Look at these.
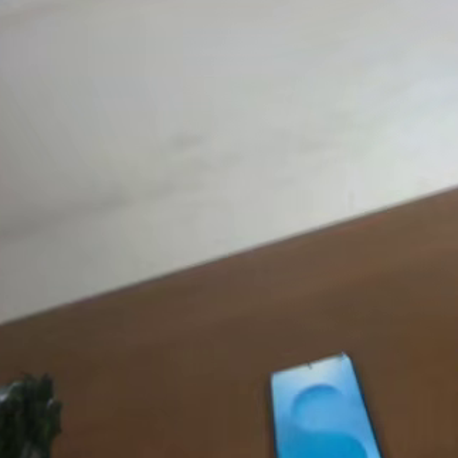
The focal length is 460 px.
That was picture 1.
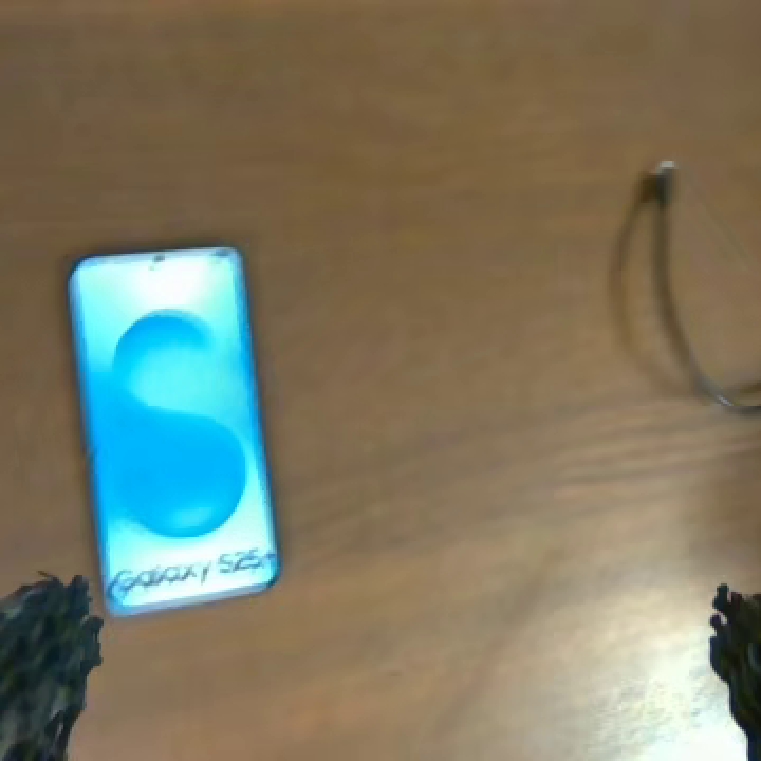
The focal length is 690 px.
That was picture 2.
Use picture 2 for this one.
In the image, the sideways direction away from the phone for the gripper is right.
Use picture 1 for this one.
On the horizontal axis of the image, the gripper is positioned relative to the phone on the left.
